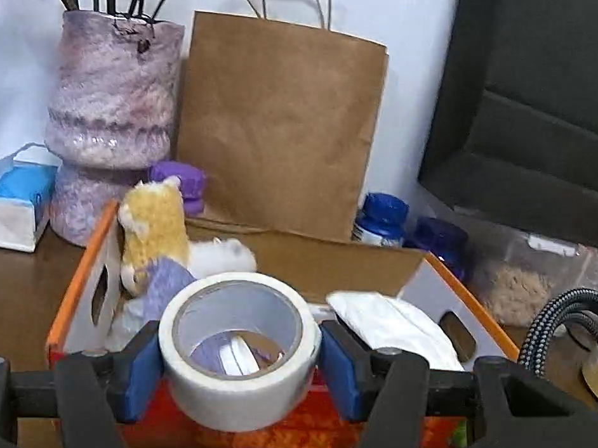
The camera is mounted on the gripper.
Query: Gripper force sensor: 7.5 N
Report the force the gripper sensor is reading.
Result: The gripper force sensor reads 7.5 N.
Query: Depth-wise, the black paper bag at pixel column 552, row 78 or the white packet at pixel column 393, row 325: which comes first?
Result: the white packet
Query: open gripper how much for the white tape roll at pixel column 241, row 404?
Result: 4.5 cm
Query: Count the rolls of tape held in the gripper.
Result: Just one.
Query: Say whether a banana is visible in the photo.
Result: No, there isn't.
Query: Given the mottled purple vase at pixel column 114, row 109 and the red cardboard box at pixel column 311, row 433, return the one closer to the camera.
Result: the red cardboard box
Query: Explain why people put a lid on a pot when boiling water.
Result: A lid traps heat, so the water boils sooner.
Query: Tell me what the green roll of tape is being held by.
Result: The tape is white; gripper fingers hold it.
